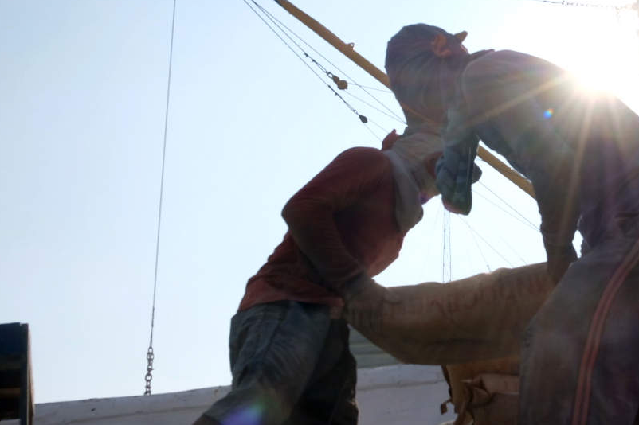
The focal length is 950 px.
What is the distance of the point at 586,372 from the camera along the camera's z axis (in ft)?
5.68

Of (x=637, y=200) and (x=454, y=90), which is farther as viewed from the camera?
(x=454, y=90)

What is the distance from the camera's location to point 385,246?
116 inches

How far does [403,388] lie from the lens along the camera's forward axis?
7.24 m

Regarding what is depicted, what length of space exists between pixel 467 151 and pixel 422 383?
16.6 feet

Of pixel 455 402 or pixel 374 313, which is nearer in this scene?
pixel 374 313

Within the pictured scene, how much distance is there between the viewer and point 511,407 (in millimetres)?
3183

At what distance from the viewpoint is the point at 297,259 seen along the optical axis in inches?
112

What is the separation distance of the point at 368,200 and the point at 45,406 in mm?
4716

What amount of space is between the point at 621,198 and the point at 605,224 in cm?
7

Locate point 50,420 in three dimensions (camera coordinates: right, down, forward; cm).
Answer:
(-190, 148, 691)

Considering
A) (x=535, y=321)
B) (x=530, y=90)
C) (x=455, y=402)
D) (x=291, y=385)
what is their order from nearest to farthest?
(x=535, y=321), (x=530, y=90), (x=291, y=385), (x=455, y=402)

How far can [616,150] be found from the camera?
2.08m

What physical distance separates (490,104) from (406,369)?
5.23m

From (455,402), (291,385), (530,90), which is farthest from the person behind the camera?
(455,402)

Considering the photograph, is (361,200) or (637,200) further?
(361,200)

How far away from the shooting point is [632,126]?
2115mm

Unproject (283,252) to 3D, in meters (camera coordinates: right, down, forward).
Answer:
(-0.11, 0.12, 2.89)

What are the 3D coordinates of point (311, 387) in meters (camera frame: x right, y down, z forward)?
(-0.02, 0.52, 2.81)

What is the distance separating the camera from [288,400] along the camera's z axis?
2539mm

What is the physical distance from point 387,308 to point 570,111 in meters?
0.80

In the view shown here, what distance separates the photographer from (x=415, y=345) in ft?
8.50

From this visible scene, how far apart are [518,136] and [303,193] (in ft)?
2.60
